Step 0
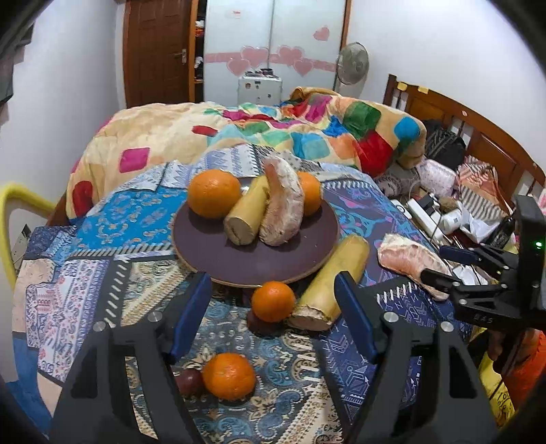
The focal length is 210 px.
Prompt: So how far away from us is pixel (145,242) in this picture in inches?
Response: 8.7 inches

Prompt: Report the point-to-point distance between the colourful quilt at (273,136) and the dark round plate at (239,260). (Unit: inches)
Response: 18.6 inches

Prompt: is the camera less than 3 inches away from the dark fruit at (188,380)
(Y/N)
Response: N

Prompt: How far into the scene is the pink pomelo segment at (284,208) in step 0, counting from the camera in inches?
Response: 8.4 inches

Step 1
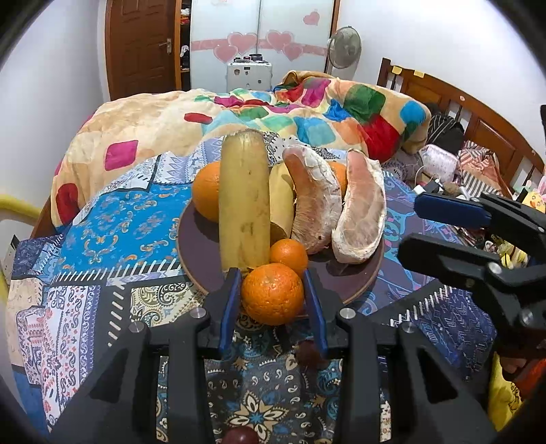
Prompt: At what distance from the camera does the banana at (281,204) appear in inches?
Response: 7.0 inches

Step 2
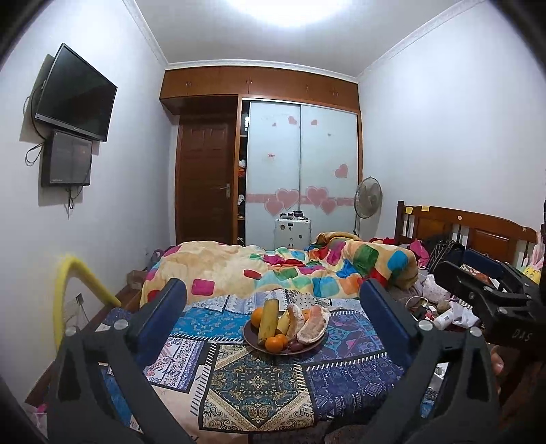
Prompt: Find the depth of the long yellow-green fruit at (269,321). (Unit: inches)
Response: 16.5 inches

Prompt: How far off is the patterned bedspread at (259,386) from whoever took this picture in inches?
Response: 11.4 inches

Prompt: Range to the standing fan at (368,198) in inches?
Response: 76.5 inches

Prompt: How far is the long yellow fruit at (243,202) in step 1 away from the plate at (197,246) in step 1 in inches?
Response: 2.8 inches

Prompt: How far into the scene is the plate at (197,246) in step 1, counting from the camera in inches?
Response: 6.9 inches

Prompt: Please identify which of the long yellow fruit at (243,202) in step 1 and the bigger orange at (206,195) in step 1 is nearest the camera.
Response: The long yellow fruit

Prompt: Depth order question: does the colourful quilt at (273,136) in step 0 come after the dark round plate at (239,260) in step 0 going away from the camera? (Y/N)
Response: Y

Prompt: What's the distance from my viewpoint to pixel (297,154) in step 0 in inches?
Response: 22.4 inches

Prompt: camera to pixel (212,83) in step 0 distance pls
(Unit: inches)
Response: 63.3 inches

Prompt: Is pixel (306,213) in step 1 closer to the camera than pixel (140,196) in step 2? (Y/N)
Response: Y

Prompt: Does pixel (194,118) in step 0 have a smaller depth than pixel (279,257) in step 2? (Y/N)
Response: Y

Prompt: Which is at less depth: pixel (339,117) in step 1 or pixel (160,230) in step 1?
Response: Pixel (160,230) in step 1

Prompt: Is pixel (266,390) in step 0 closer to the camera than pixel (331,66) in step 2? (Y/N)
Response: Y

